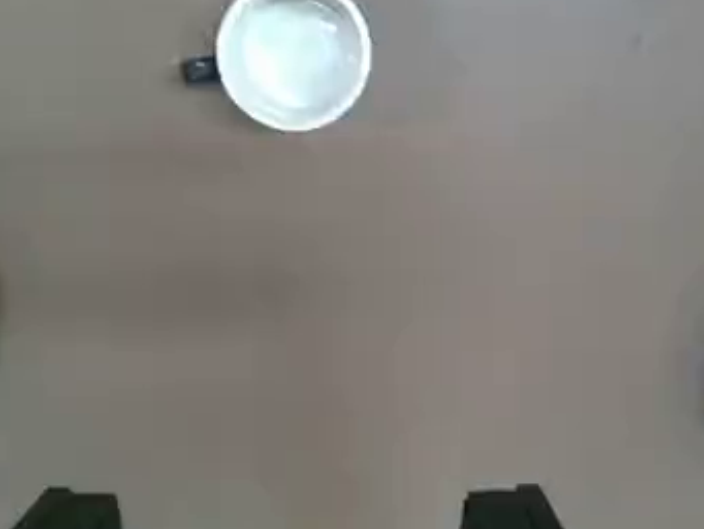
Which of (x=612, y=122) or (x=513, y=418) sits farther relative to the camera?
(x=513, y=418)

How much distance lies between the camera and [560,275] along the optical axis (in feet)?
2.046

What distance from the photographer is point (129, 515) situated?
685 mm

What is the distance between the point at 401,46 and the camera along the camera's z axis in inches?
22.66

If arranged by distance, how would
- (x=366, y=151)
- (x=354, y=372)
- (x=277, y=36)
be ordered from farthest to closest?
1. (x=354, y=372)
2. (x=366, y=151)
3. (x=277, y=36)

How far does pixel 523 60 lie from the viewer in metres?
0.578

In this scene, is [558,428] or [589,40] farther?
[558,428]

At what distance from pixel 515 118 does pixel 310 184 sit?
16.0 cm

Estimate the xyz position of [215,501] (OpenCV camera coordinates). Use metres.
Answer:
(-0.116, 0.201, 0.682)

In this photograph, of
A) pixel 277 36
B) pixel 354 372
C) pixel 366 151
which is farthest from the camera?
pixel 354 372

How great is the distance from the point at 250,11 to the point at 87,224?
21.7cm

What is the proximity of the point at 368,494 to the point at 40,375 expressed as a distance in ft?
0.950

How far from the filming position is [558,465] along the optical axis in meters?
0.671

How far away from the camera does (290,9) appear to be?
0.538 m

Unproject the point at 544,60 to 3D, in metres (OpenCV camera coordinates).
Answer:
(0.139, -0.148, 0.578)

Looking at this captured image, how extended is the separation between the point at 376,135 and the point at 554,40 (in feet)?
0.475

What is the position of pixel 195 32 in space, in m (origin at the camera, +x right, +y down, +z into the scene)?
(-0.113, -0.168, 0.573)

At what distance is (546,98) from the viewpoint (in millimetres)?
585

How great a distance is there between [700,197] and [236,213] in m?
0.354

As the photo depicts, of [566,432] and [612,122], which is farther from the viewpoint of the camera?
[566,432]

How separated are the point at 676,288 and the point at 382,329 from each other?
23.2cm

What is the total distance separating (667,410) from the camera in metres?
0.656

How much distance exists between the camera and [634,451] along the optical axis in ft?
2.189
